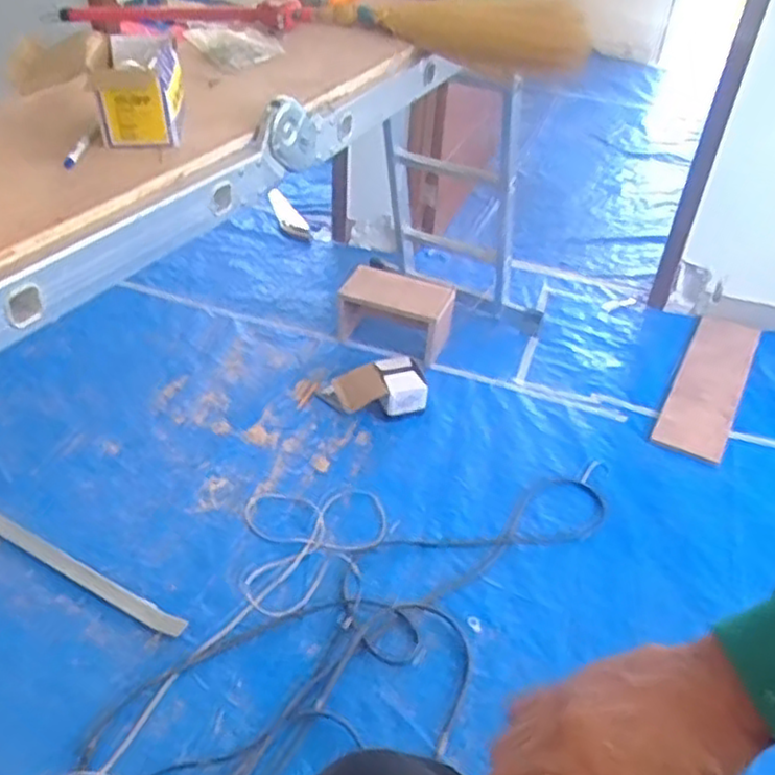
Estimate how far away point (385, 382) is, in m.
1.87
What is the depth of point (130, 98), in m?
0.80
